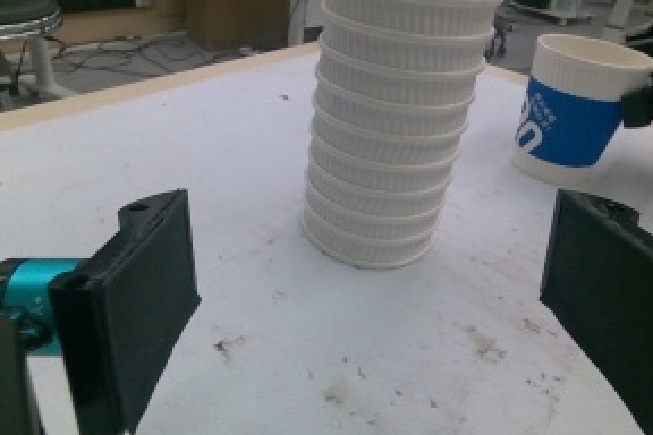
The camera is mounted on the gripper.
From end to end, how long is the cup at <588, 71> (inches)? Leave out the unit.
4.3
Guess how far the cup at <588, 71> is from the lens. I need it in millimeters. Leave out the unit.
314
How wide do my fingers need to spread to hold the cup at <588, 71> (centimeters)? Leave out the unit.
6.3
